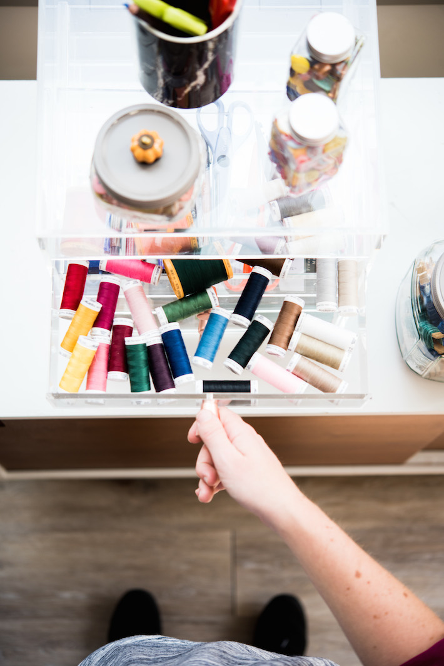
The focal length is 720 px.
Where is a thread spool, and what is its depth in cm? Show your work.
Location: (196, 274)
Opposite edges: (168, 277), (232, 270)
Apparent size = √((232 − 168)² + (277 − 270)²) = 64 px
Actual size ≈ 5.5 cm
Depth = focal length × actual size / apparent size = 720 × 5.5 / 64 = 61.9 cm
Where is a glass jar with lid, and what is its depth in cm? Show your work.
Location: (308, 143)
Opposite edges: (299, 193), (315, 94)
Apparent size = √((315 − 299)² + (193 − 94)²) = 100 px
Actual size ≈ 7.1 cm
Depth = focal length × actual size / apparent size = 720 × 7.1 / 100 = 51.1 cm
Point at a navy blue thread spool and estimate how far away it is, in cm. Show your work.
Location: (176, 353)
Opposite edges: (167, 323), (185, 383)
Apparent size = √((185 − 167)² + (383 − 323)²) = 63 px
Actual size ≈ 5.3 cm
Depth = focal length × actual size / apparent size = 720 × 5.3 / 63 = 60.6 cm
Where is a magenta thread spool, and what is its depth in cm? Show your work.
Location: (119, 350)
Opposite edges: (116, 381), (122, 317)
Apparent size = √((122 − 116)² + (381 − 317)²) = 64 px
Actual size ≈ 5.6 cm
Depth = focal length × actual size / apparent size = 720 × 5.6 / 64 = 63.0 cm
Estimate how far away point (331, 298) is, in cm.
62.5
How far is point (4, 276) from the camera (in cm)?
68.0
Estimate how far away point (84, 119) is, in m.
0.578
